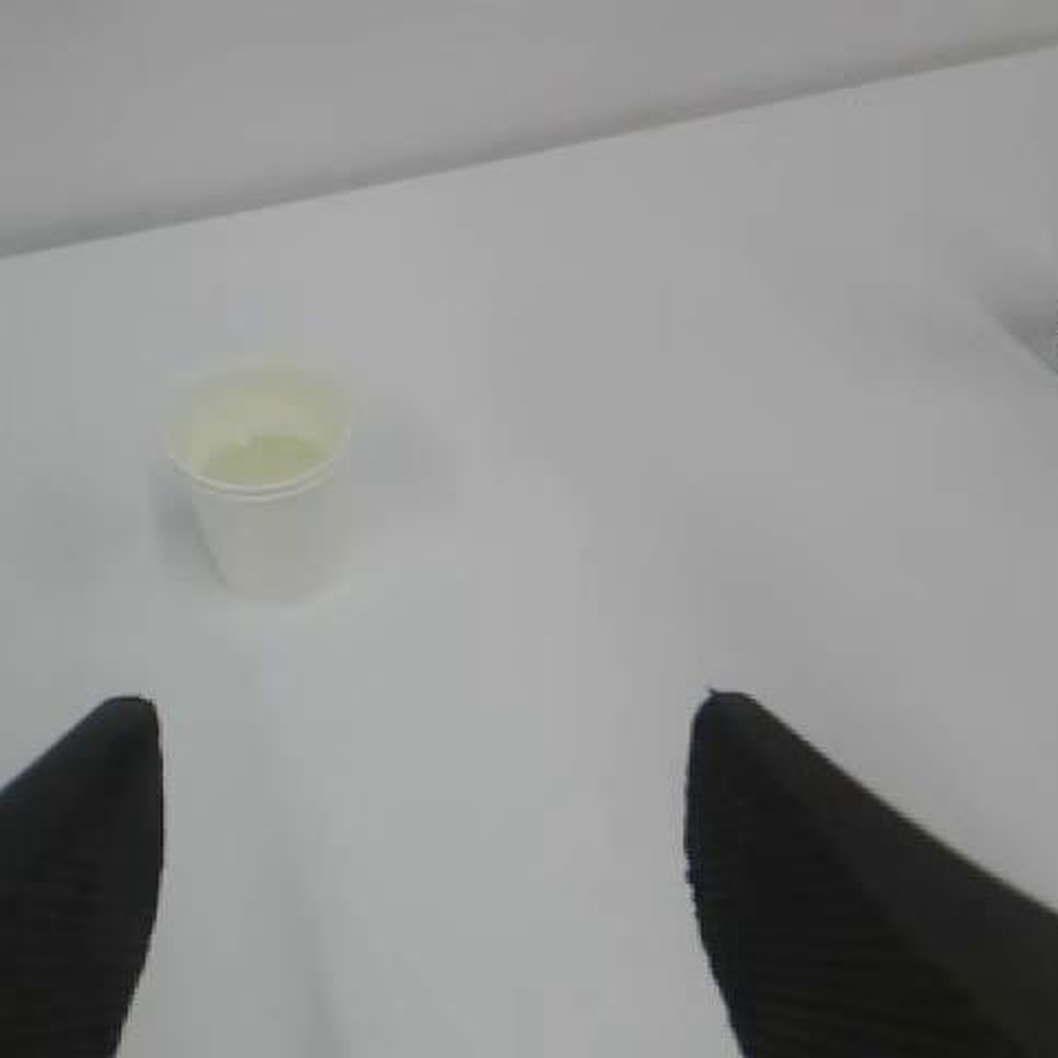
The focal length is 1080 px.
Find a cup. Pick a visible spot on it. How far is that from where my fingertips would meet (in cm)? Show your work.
Where the fingertips would meet: pixel (423, 778), depth ≈ 12.0 cm
Cup: pixel (258, 430), depth ≈ 47.0 cm
Ahead = object depth − fingertip depth = 47.0 − 12.0 = 35.0 cm
Right of the fingertips ≈ -6.5 cm
Down from the fingertips ≈ -5.9 cm
Distance = √(ahead² + right² + down²) = √(35.0² + (-6.5)² + (-5.9)²) = 36.1 cm
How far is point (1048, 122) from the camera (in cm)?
70.1
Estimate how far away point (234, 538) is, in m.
0.43
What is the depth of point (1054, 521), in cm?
48.2
